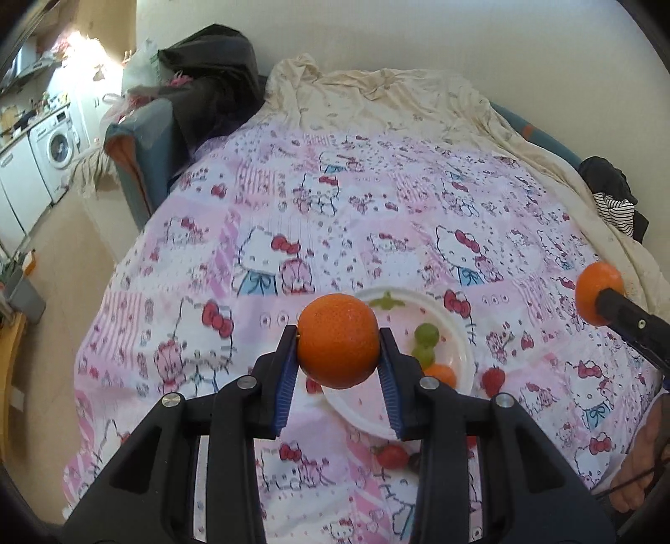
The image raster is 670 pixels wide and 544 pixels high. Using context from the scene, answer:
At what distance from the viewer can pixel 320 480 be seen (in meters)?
0.188

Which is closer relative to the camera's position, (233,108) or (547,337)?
(547,337)

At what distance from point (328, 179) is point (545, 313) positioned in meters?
0.496

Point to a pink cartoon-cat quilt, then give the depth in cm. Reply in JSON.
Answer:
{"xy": [356, 234], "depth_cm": 42.2}

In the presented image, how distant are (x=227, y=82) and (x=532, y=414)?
127.4cm

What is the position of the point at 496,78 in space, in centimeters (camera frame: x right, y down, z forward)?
(91.7, -109.1, 96.1)

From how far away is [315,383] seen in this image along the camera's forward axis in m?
0.259

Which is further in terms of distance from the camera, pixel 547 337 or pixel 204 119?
pixel 204 119

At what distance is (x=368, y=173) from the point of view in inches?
21.82

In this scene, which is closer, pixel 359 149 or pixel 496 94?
pixel 359 149

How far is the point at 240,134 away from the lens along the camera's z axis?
1.665ft

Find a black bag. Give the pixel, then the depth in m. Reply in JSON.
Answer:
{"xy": [213, 75], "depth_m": 0.708}

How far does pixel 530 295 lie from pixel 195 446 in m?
0.482

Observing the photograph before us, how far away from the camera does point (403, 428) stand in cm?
6.2

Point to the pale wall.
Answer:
(418,29)

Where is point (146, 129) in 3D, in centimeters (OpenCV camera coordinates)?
(-32.8, -24.0, 30.5)

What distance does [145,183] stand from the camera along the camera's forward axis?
34.5 centimetres

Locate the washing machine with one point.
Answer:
(57, 144)

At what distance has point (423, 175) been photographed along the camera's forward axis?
57.4 cm

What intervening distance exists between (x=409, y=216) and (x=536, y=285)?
0.920 feet

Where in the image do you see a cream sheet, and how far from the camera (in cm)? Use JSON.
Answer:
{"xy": [377, 100], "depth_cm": 107.8}

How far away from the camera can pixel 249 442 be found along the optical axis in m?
0.055
